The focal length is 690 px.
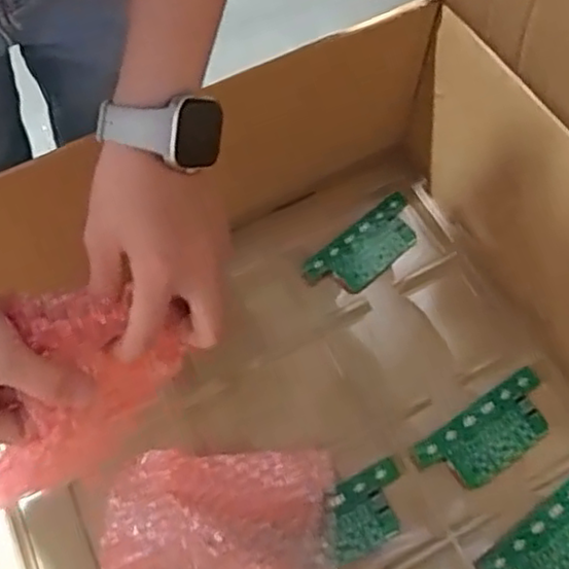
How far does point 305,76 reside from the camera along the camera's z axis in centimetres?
74.2

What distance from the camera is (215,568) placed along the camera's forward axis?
54.3cm

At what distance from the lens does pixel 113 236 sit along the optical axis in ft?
1.205

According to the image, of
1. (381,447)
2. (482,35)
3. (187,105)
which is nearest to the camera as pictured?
(187,105)

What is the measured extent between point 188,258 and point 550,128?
0.317 metres

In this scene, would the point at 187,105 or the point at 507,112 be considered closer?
the point at 187,105

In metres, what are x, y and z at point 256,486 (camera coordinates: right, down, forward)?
(-0.024, 0.157, 0.586)

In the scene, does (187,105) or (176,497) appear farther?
(176,497)

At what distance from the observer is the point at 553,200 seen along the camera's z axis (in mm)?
568

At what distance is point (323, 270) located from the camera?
2.278 feet

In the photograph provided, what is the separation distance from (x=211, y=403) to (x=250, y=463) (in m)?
0.130

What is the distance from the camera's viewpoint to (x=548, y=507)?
0.613 metres

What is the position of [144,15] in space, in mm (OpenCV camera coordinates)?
(-73, -140, 339)

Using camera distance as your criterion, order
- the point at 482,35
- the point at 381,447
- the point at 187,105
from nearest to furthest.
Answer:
the point at 187,105 → the point at 482,35 → the point at 381,447

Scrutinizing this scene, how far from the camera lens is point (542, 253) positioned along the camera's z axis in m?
0.616

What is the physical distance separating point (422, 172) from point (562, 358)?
8.70 inches

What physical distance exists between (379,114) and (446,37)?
0.553 ft

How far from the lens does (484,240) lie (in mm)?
688

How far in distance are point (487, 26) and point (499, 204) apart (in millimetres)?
186

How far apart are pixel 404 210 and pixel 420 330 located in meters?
0.200

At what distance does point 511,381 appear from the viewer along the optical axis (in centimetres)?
65.8

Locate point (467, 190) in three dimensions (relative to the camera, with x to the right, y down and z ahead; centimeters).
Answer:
(17.6, -9.4, 67.2)

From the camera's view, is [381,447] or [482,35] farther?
[381,447]
